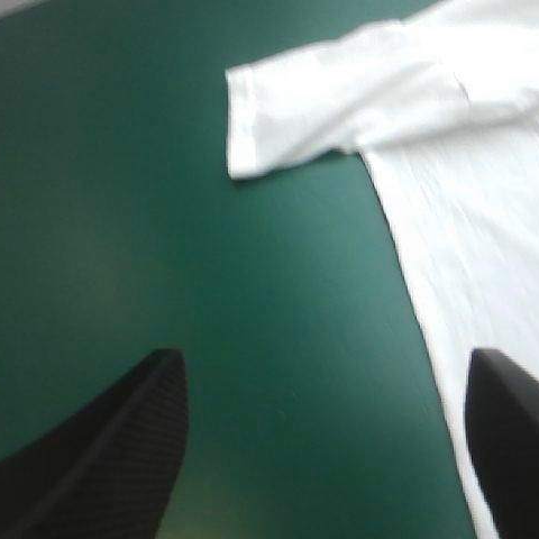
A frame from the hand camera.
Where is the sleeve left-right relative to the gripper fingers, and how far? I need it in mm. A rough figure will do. The left/right displacement of the sleeve relative to the tool tip is 107 mm to the right.
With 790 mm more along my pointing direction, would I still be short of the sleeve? no
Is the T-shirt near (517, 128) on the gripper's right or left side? For alignment with the T-shirt near (517, 128), the direction of travel is right.
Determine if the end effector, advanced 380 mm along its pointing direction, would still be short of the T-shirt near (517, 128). no
